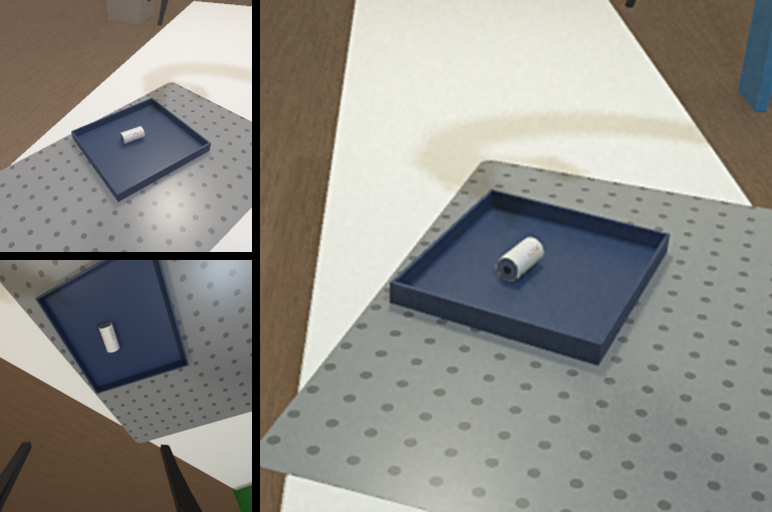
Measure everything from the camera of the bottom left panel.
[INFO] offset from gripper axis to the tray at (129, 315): right 4 centimetres, up 4 centimetres
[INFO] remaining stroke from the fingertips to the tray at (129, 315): 28 centimetres
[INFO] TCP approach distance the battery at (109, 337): 26 centimetres
